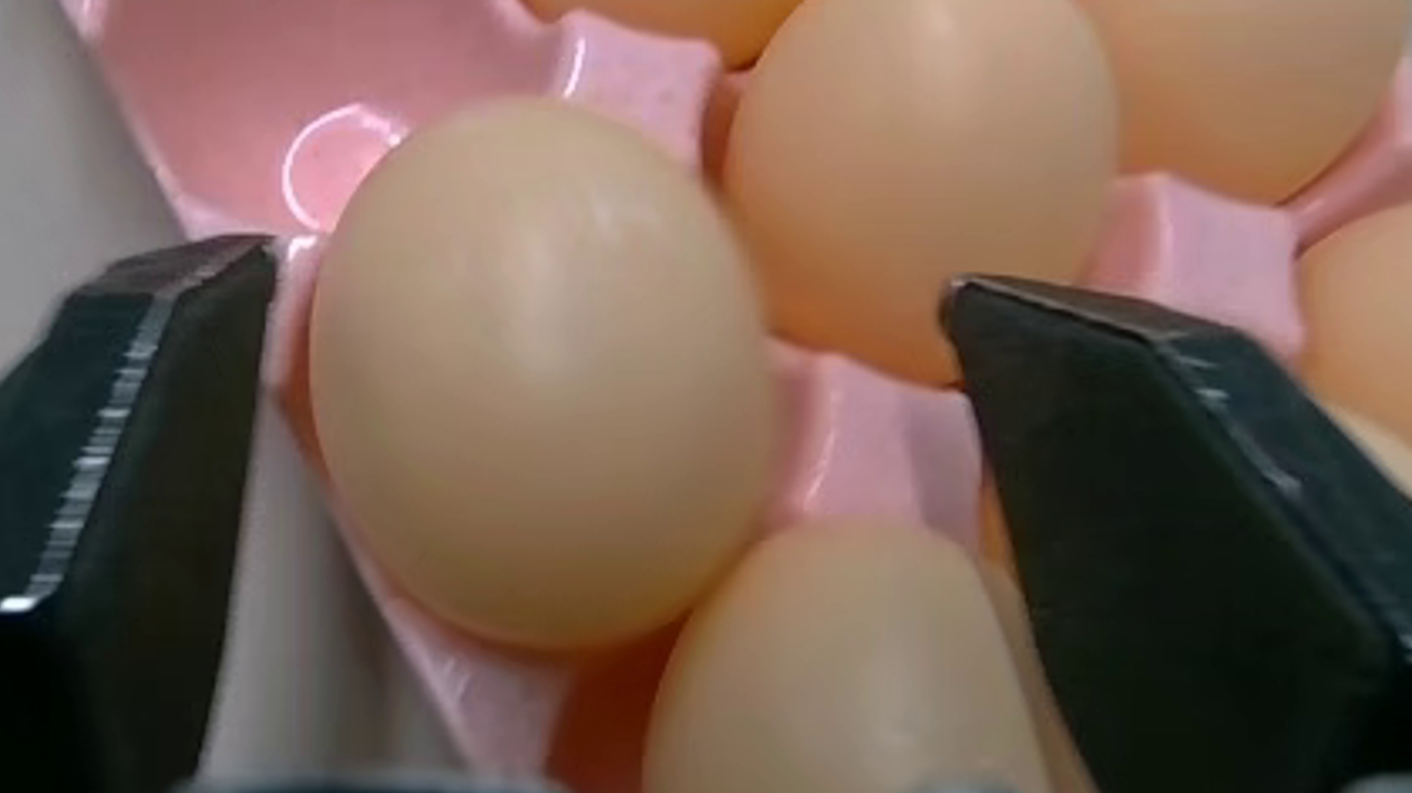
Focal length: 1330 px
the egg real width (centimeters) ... 4
